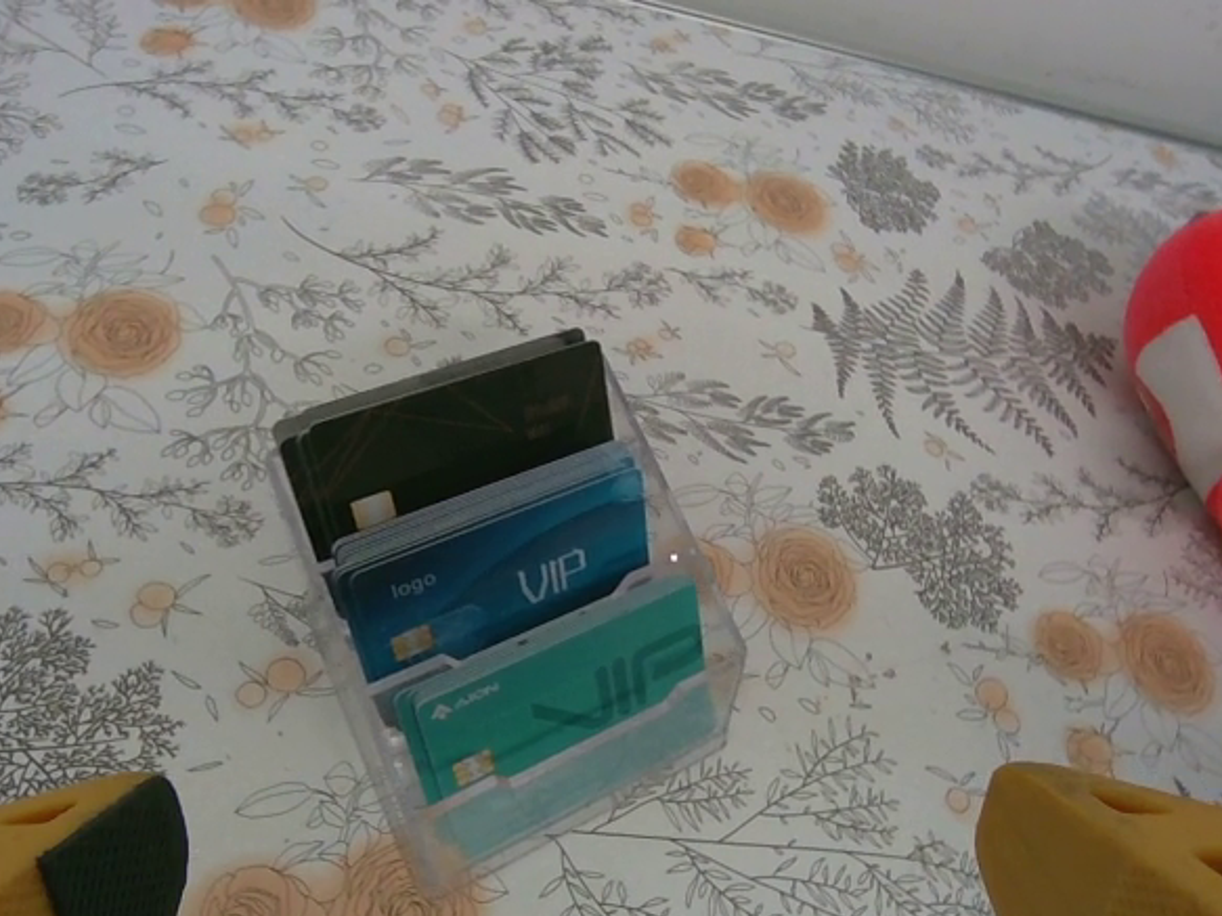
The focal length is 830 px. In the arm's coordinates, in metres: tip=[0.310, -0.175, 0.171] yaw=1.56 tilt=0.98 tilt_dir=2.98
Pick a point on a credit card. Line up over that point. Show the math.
Credit card: at (608, 661)
Going straight down, the gripper lands at: (462, 912)
Gap right in the image ≈ 0.034 m
Gap up in the image ≈ 0.060 m
Image right, in the arm's axes = (cos(yaw), sin(yaw)) = (cos(1.56), sin(1.56)) = (0.011, 1.000)
Image up, in the arm's axes = (-sin(yaw), cos(yaw)) = (-1.000, 0.011)
Move = gap right × image right + gap up × image up = 0.034 × (0.011, 1.000) + 0.060 × (-1.000, 0.011) = (-0.060, 0.035) m
New position = tip + move = (0.310, -0.175) + (-0.060, 0.035) = (0.250, -0.140) m
Length of the move = √((-0.060)² + 0.035²) = 0.069 m
Lined up before moving (within 0.02 m)? 0.069 ≥ 0.02, so no
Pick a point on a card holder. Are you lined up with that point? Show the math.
Card holder: at (650, 713)
Going straight down, the gripper lands at: (462, 912)
Gap right in the image ≈ 0.049 m
Gap up in the image ≈ 0.051 m
Image right, in the arm's axes = (cos(yaw), sin(yaw)) = (cos(1.56), sin(1.56)) = (0.011, 1.000)
Image up, in the arm's axes = (-sin(yaw), cos(yaw)) = (-1.000, 0.011)
Move = gap right × image right + gap up × image up = 0.049 × (0.011, 1.000) + 0.051 × (-1.000, 0.011) = (-0.050, 0.050) m
New position = tip + move = (0.310, -0.175) + (-0.050, 0.050) = (0.260, -0.125) m
Length of the move = √((-0.050)² + 0.050²) = 0.071 m
Lined up (within 0.02 m)? 0.071 ≥ 0.02, so no
